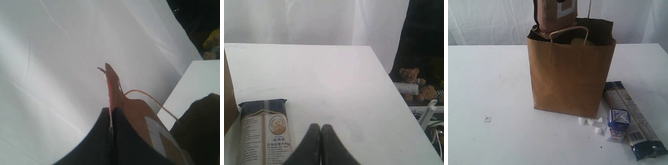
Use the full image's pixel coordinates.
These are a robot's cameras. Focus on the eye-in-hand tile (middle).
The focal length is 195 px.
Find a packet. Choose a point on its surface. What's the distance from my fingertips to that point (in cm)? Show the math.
Where the fingertips would meet: pixel (319, 138), depth ≈ 12.0 cm
Packet: pixel (261, 143), depth ≈ 32.8 cm
Ahead = object depth − fingertip depth = 32.8 − 12.0 = 20.8 cm
Right of the fingertips ≈ -9.7 cm
Down from the fingertips ≈ 6.3 cm
Total distance = √(ahead² + right² + down²) = √(20.8² + (-9.7)² + 6.3²) = 23.8 cm
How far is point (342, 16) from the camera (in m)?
0.693
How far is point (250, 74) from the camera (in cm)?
53.4
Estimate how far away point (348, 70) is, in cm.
56.9
